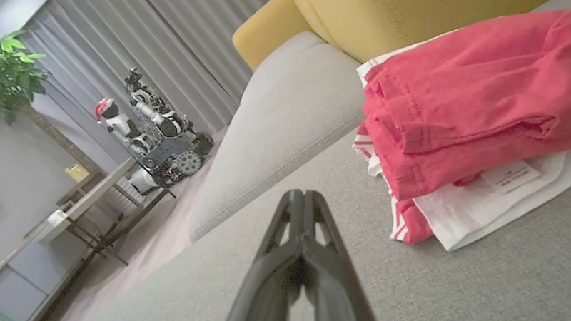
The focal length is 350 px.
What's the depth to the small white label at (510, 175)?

Depth: 0.218m.

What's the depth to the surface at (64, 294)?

Depth: 2.733m.

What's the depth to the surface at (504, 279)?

Depth: 0.185m.

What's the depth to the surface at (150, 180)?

Depth: 3.561m.

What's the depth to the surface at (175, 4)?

Depth: 3.503m.

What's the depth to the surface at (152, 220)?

Depth: 2.660m.

